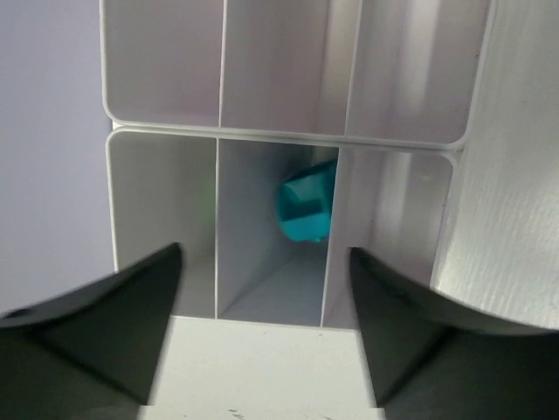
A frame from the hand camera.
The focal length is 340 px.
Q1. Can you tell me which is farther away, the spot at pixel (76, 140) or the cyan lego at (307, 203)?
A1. The spot at pixel (76, 140).

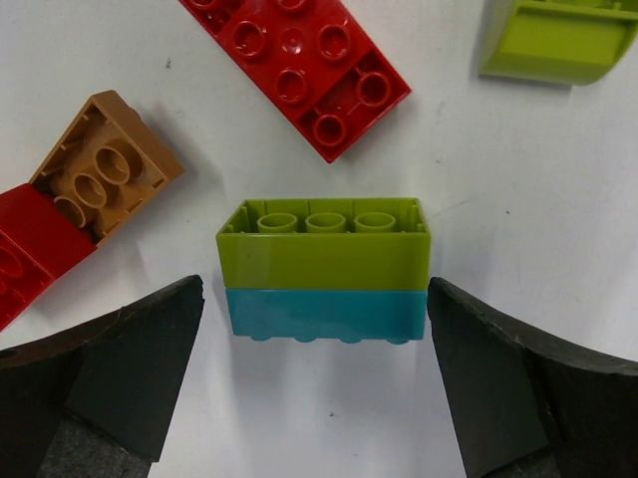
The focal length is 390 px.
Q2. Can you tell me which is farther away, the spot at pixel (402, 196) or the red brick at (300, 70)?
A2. The spot at pixel (402, 196).

